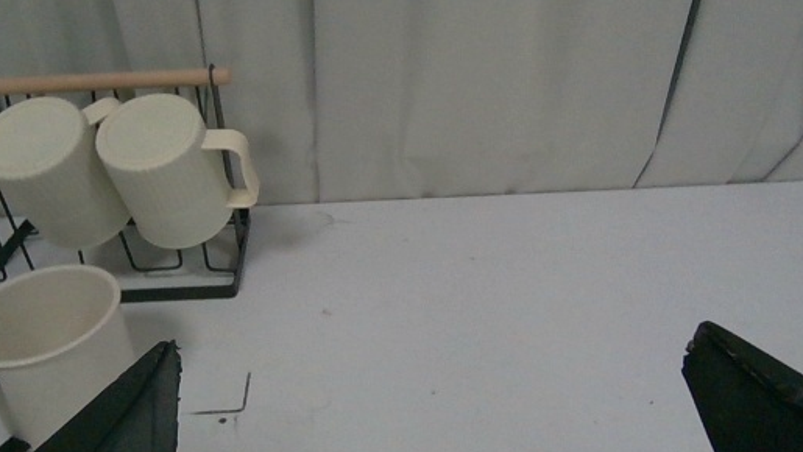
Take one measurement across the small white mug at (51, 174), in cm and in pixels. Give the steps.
Actual size ≈ 11.7 cm
Endpoints: (45, 96), (58, 245)
Apparent size = √((58 - 45)² + (245 - 96)²) = 150 px
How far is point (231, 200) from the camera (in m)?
0.494
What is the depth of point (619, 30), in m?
0.547
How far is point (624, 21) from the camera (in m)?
0.541
